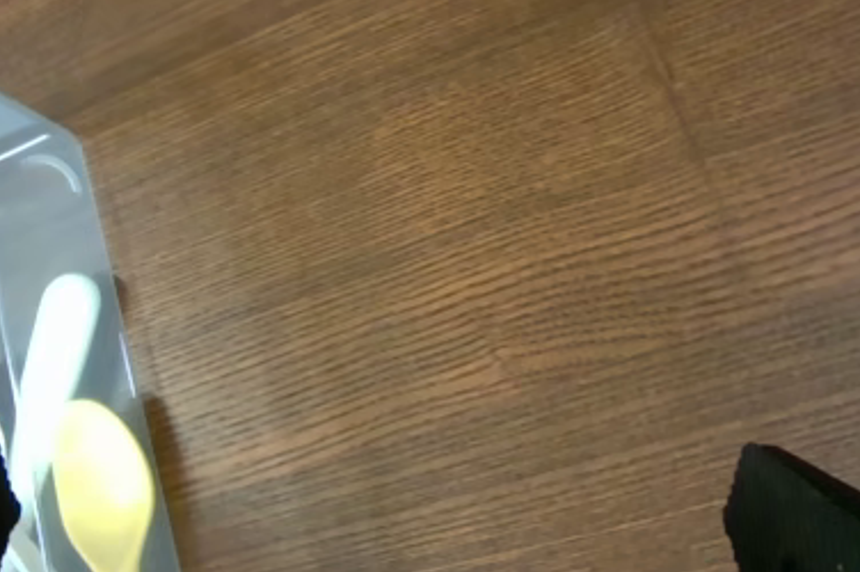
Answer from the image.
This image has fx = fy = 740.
(1) What is the depth value of the pale yellow utensil? No need to be exact. Tell me briefly.
Solution: I'd estimate 23 cm.
(2) Would lining up on the pale yellow utensil mean heading right?
Solution: No
